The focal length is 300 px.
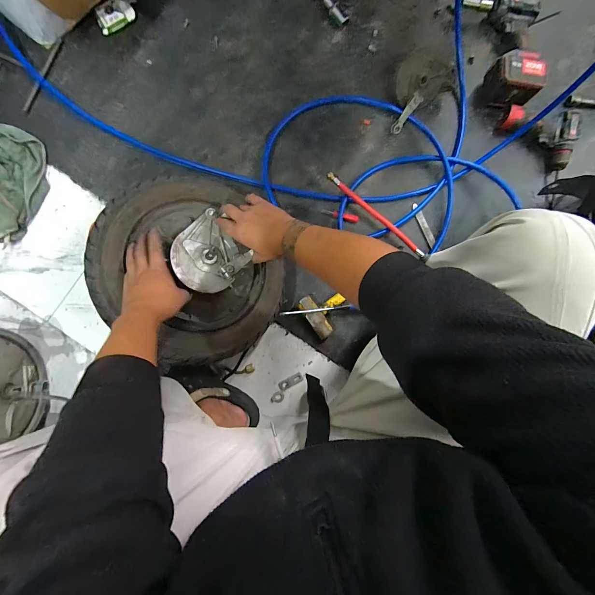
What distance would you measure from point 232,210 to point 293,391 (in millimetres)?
471

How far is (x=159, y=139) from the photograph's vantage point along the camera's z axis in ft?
2.413

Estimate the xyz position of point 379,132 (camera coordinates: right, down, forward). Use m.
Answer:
(0.211, -0.425, 0.766)

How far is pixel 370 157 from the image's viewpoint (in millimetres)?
764

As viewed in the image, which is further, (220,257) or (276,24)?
(276,24)

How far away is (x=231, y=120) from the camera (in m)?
0.746

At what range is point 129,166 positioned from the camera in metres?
0.720

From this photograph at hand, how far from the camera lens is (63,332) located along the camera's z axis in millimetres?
729

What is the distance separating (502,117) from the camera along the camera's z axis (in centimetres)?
75.9

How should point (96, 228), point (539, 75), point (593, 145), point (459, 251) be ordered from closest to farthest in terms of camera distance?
1. point (459, 251)
2. point (96, 228)
3. point (539, 75)
4. point (593, 145)

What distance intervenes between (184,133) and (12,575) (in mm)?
810

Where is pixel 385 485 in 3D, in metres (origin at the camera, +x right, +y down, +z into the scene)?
(0.065, 0.140, 0.220)

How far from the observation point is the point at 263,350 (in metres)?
0.761

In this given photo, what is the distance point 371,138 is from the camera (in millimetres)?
766

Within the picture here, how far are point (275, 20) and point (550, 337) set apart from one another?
93.2cm

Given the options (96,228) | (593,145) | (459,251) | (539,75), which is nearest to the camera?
(459,251)

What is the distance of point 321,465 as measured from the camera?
258 mm

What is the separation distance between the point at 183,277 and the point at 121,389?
0.259 meters

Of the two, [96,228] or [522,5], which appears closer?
[96,228]

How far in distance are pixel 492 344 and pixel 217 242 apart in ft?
1.616

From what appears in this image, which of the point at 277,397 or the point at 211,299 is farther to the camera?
the point at 277,397

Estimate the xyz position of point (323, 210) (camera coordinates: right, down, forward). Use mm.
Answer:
(67, -222, 759)

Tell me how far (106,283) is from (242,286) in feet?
0.810
